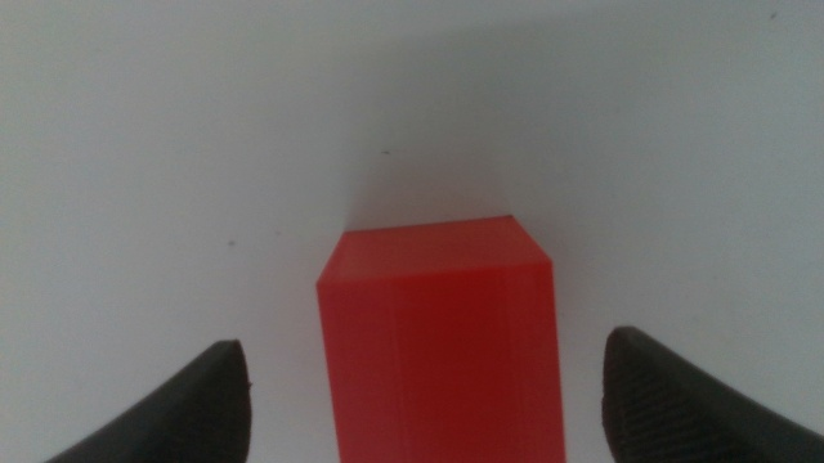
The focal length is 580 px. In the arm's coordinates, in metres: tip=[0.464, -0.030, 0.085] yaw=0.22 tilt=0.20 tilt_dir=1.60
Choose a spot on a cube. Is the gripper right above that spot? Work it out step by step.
Cube: at (440, 337)
Spot straight below the gripper: (427, 357)
Gap right in the image: about 0.003 m
Gap up in the image: about 0.004 m
Image right, in the arm's axes = (cos(yaw), sin(yaw)) = (cos(0.22), sin(0.22)) = (0.976, 0.218)
Image up, in the arm's axes = (-sin(yaw), cos(yaw)) = (-0.218, 0.976)
Move = gap right * image right + gap up * image up = 0.003 * (0.976, 0.218) + 0.004 * (-0.218, 0.976) = (0.002, 0.005) m
Target = tip + move = (0.464, -0.030) + (0.002, 0.005) = (0.466, -0.025) m
Distance to move = sqrt(0.002^2 + 0.005^2) = 0.005 m
Lined up (within 0.02 m)? 0.005 < 0.02, so yes
